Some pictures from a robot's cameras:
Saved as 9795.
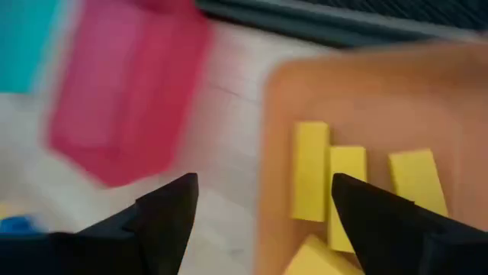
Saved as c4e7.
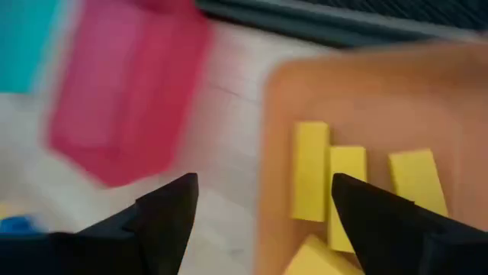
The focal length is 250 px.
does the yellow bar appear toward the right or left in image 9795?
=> right
